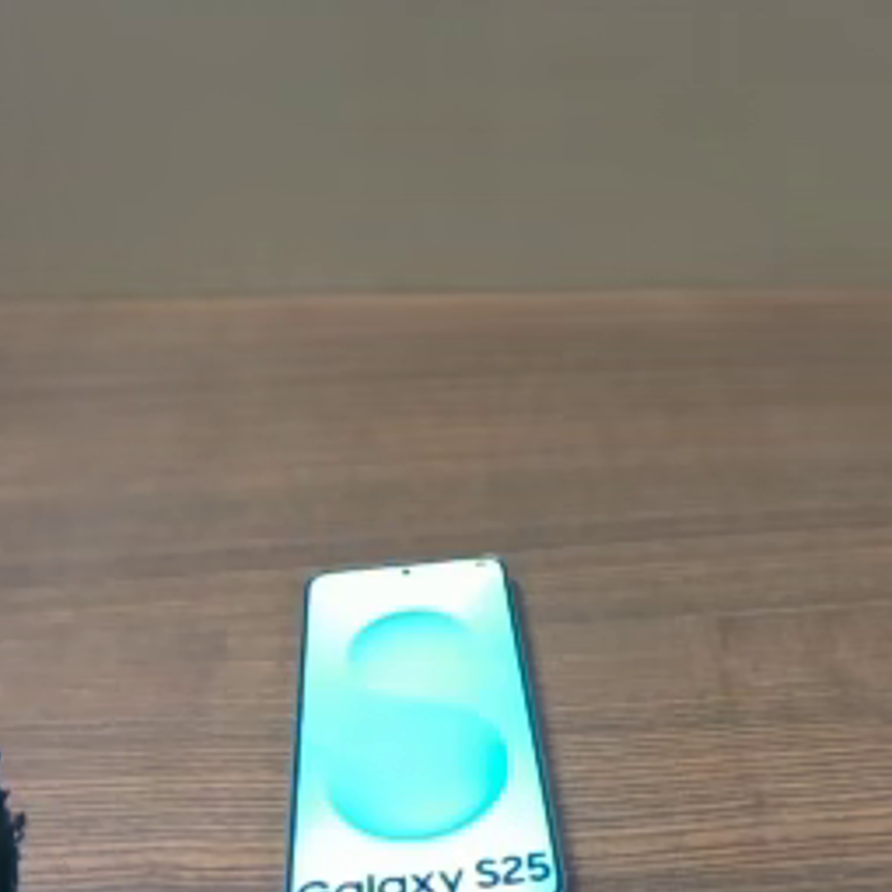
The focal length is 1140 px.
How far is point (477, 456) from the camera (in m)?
0.474
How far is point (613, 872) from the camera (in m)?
0.294
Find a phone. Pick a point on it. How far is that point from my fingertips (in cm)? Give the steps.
Where the fingertips would meet: at (553, 829), depth ≈ 9.5 cm
Phone: at (428, 858), depth ≈ 28.8 cm
Forward = object depth - fingertip depth = 28.8 - 9.5 = 19.3 cm
Right of the fingertips ≈ -3.4 cm
Down from the fingertips ≈ 7.6 cm
Total distance = √(forward² + right² + down²) = √(19.3² + (-3.4)² + 7.6²) = 21.0 cm
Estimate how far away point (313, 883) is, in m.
0.282
